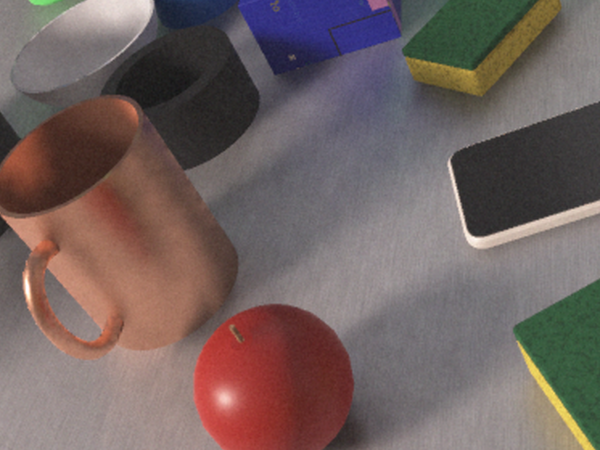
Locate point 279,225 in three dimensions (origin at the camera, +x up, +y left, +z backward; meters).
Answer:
(-0.001, 0.013, -0.560)

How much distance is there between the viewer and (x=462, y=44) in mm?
564

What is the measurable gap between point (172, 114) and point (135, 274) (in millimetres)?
153

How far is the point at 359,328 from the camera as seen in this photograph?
478 mm

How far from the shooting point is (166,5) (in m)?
0.772

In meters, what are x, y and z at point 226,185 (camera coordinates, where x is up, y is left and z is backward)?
(0.026, 0.048, -0.609)

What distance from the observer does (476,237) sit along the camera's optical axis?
0.477 meters

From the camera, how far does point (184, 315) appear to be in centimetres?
51.8

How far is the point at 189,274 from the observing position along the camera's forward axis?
509 mm

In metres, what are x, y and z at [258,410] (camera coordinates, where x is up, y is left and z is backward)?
(-0.078, 0.018, -0.395)

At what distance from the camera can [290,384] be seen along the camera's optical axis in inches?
15.57

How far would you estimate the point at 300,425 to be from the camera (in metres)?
0.398

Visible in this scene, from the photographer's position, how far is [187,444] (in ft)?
1.549
